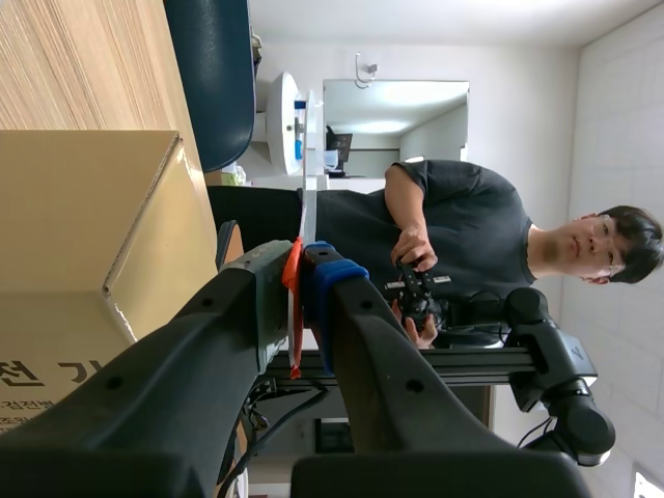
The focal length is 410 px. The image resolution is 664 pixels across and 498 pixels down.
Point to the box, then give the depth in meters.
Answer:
(94, 239), 0.142 meters

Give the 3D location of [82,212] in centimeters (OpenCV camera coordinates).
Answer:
(-9.7, -1.3, 15.2)

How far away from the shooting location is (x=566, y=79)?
2.551 m

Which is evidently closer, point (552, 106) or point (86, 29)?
point (86, 29)

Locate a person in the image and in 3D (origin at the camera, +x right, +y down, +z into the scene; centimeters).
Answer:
(467, 239), at (34.1, -1.9, 107.4)

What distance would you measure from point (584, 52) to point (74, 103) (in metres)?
3.012

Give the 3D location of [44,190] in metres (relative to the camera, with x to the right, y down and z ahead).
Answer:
(-0.118, -0.022, 0.160)

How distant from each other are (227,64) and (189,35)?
0.065m

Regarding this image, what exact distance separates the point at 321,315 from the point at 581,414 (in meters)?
0.925

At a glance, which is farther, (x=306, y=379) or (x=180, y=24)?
(x=306, y=379)

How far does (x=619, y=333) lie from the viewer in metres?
2.289

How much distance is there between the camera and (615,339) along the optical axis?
7.598ft

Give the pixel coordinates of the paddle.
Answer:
(306,174)

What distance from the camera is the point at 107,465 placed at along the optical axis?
0.141ft

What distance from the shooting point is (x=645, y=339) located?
211.5 centimetres

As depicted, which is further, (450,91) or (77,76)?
(450,91)

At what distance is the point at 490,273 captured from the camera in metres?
1.096

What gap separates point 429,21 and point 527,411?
6.892 feet

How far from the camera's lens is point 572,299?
2.675 m

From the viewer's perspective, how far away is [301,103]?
2.519 meters
